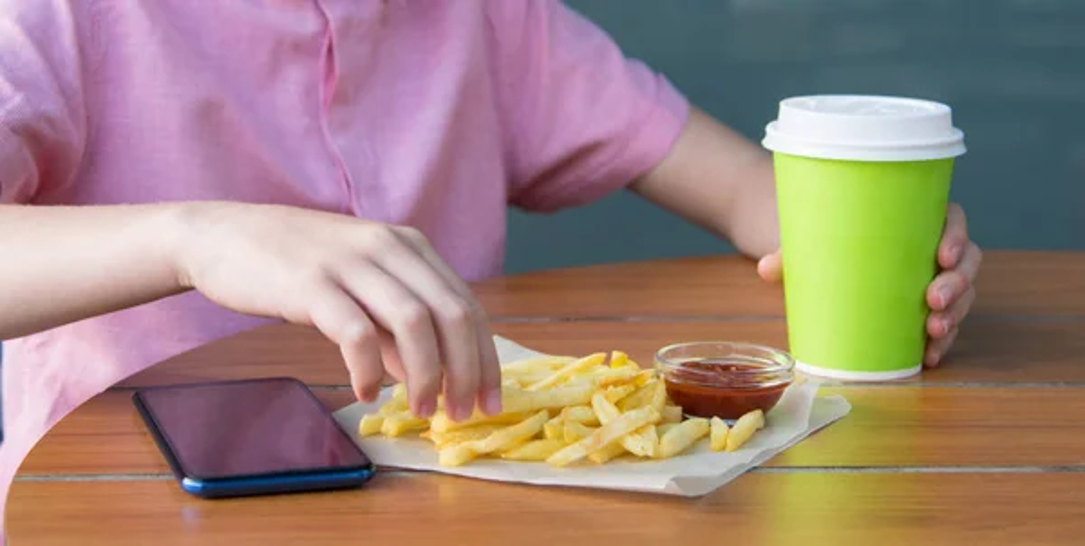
which bigger the green paper cup vs the white plastic cup lid - the green paper cup
the green paper cup observed depth - 42.8 inches
est. distance the black smartphone at (x=250, y=438) to the white plastic cup lid at (x=865, y=129) - 12.3 inches
depth of the white parchment paper - 37.0 inches
